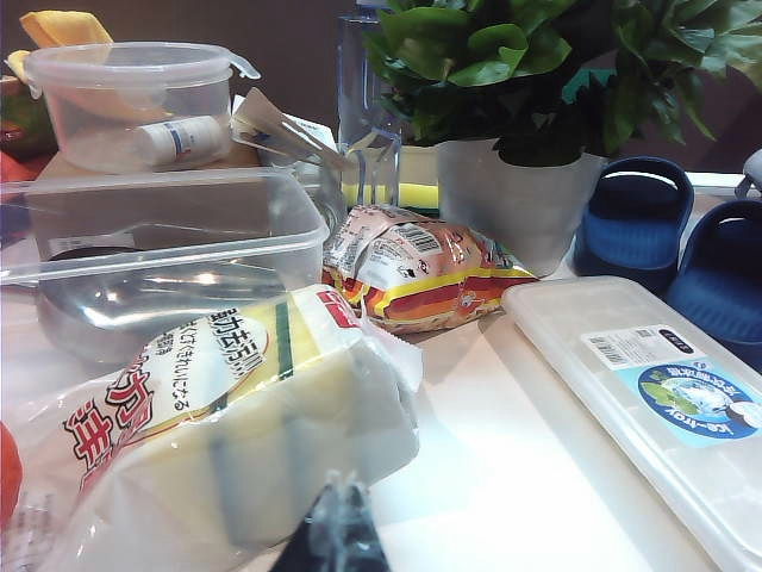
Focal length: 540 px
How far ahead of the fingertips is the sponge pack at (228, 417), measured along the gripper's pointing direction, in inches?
3.6 in
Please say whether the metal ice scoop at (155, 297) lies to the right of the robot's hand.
no
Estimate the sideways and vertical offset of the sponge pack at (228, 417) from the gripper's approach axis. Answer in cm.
left: 5.6 cm and down: 7.5 cm
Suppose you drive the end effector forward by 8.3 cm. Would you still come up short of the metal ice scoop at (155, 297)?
yes
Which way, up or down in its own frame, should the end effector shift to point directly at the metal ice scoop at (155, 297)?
down
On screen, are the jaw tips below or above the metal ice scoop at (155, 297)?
below
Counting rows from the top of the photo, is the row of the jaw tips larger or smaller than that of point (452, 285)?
larger
